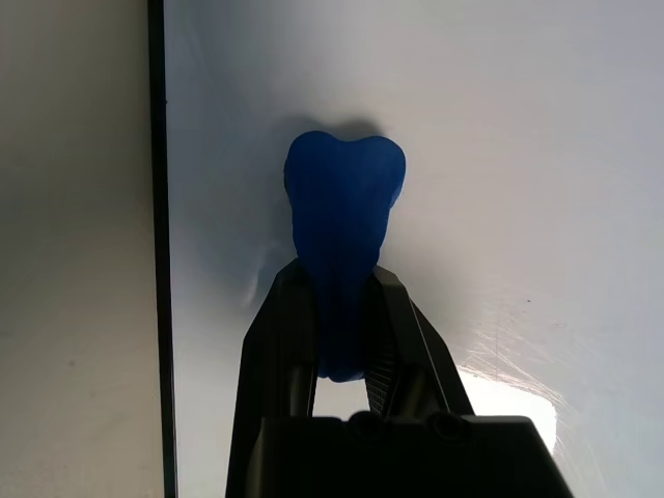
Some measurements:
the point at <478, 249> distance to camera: 147 mm
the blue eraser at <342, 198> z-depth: 118 mm
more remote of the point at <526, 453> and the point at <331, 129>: The point at <331, 129>
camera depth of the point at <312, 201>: 119 mm
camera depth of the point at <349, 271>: 119 mm
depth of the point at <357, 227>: 118 mm
